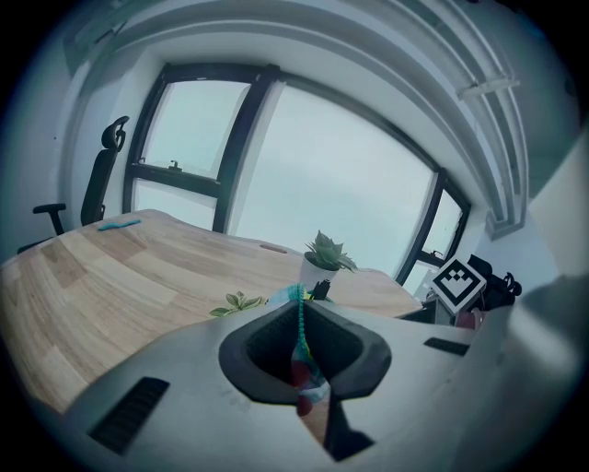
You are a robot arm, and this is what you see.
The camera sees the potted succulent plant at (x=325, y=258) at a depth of 0.352m.
